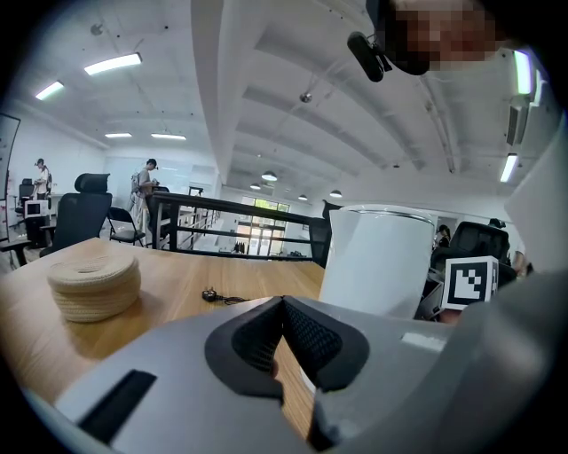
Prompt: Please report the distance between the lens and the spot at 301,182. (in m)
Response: 6.48 m.

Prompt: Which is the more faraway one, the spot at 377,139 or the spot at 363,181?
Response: The spot at 363,181.

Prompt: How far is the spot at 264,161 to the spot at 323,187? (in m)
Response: 3.13 m.

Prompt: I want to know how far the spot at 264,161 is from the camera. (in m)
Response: 5.63 m.

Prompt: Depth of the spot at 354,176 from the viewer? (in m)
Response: 5.37 m.

